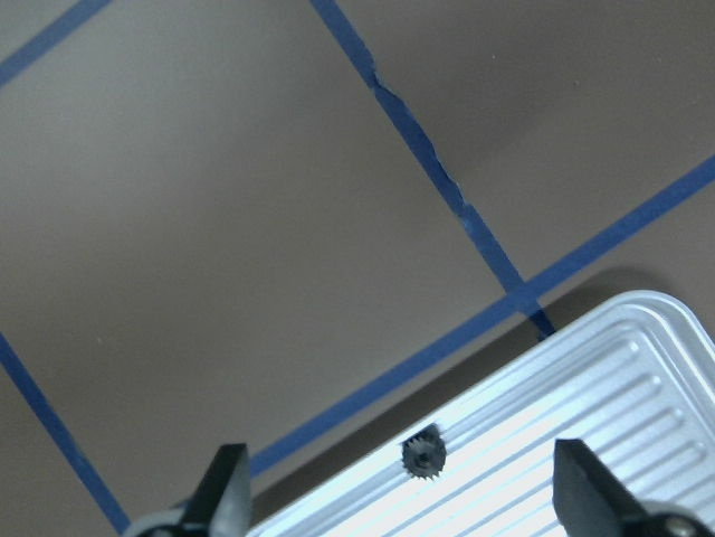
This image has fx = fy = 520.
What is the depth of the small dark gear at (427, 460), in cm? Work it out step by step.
Physical size: about 2.1 cm
Endpoints: (415, 435), (435, 475)
Size in pixels = sqrt((435 - 415)^2 + (475 - 435)^2) = 45 px
Distance from the camera = focal length * physical size / size in pixels = 520 * 2.1 / 45 = 24.3 cm
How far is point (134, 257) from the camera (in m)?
0.267
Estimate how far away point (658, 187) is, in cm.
24.4
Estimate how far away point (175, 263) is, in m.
0.265
